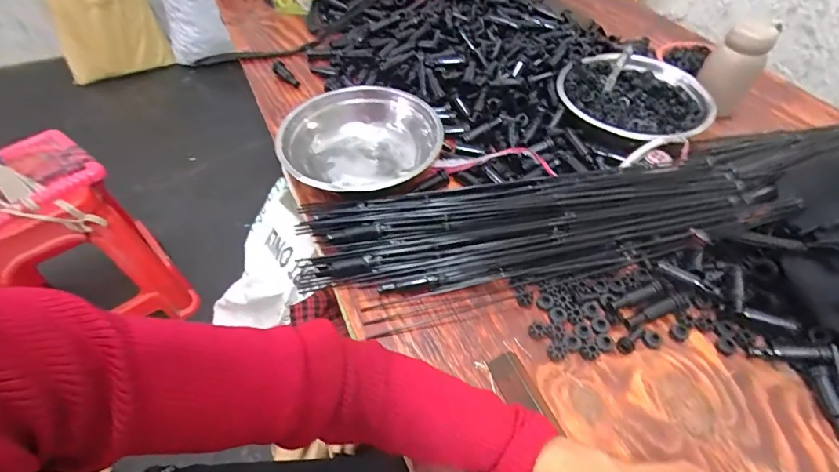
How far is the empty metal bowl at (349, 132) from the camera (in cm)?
63.0
